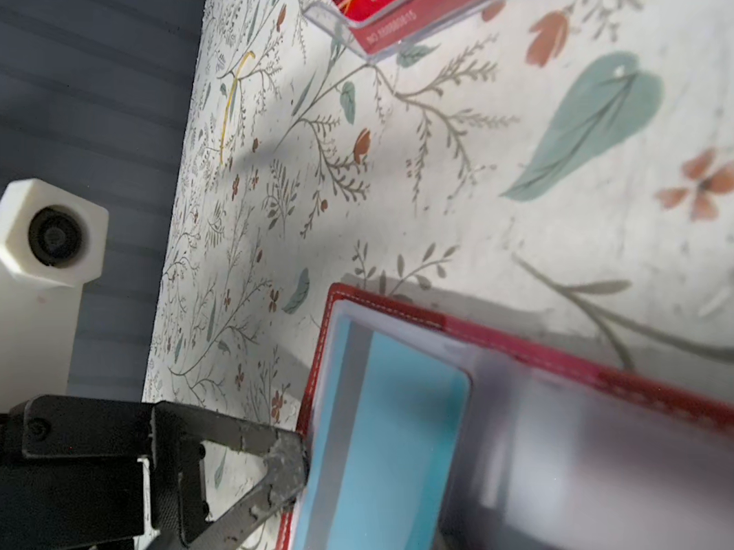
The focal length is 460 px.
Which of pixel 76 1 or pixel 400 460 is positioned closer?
pixel 400 460

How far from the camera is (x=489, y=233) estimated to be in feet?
0.38

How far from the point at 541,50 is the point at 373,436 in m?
0.09

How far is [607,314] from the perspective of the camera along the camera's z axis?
8.9 cm

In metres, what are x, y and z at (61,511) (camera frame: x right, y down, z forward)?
(-0.105, 0.077, 0.144)

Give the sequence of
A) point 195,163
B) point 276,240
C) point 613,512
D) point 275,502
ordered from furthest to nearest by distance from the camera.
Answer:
point 195,163 > point 276,240 > point 275,502 > point 613,512

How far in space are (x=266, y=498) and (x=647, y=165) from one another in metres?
0.13

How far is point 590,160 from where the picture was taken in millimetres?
98

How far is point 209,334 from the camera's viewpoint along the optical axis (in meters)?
0.33

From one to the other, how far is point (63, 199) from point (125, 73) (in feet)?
1.70

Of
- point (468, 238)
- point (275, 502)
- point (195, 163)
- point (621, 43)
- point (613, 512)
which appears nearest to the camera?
point (613, 512)

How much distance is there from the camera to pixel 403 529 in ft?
0.33

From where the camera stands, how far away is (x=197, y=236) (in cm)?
40.9

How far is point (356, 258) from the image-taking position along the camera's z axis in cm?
16.7

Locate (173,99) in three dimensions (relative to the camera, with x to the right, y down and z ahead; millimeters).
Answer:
(-267, -224, 611)

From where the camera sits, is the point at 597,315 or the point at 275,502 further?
the point at 275,502

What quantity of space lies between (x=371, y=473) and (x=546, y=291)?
0.06 m

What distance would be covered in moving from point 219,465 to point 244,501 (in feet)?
0.40

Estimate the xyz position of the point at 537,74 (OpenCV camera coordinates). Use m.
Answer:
(0.038, -0.042, 0.113)

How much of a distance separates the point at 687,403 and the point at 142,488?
0.18 m

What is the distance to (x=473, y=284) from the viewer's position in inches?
4.65

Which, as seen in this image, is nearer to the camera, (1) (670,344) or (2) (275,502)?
(1) (670,344)

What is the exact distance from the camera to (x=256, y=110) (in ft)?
1.02
